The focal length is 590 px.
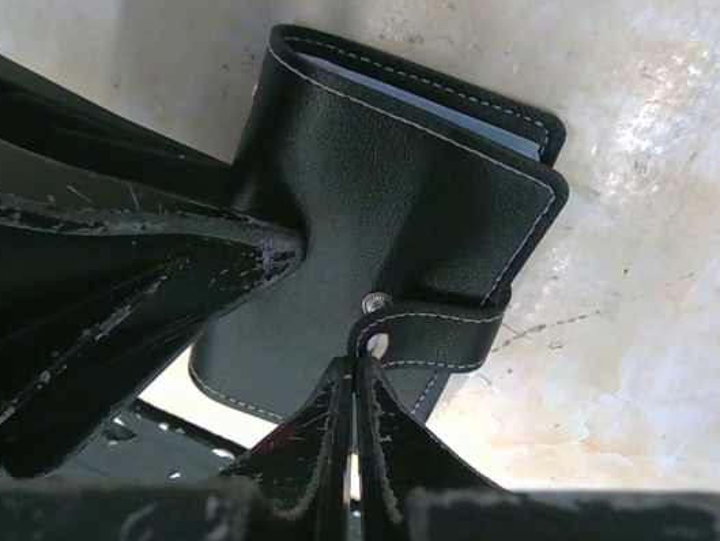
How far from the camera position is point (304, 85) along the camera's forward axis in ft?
0.428

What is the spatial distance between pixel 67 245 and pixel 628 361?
0.146 meters

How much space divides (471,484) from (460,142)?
0.078 m

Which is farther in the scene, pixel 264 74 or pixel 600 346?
pixel 600 346

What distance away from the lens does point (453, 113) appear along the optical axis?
0.141 m

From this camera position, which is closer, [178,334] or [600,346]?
[178,334]

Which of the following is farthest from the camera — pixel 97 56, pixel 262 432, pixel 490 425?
pixel 262 432

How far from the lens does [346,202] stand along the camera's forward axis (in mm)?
141

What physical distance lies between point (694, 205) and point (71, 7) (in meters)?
0.165

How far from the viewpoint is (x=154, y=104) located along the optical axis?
160 millimetres

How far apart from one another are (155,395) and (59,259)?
12.6 centimetres

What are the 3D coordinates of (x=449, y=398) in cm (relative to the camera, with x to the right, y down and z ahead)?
(2.8, 4.1, 18.5)

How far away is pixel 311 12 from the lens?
0.141m

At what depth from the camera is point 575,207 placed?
14.9 cm

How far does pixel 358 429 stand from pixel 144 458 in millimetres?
158

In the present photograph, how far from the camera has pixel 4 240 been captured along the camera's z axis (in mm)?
89

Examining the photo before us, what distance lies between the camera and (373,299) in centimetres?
15.2

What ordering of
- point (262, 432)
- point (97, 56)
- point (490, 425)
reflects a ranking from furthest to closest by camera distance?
point (262, 432) > point (490, 425) > point (97, 56)

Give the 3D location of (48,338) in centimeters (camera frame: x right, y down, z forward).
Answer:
(-5.5, 1.2, 10.4)

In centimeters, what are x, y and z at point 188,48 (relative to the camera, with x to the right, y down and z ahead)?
(-4.4, -5.6, 15.2)

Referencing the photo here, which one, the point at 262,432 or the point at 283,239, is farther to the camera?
the point at 262,432

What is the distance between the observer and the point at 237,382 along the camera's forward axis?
17.8 cm

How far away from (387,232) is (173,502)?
11.3 centimetres
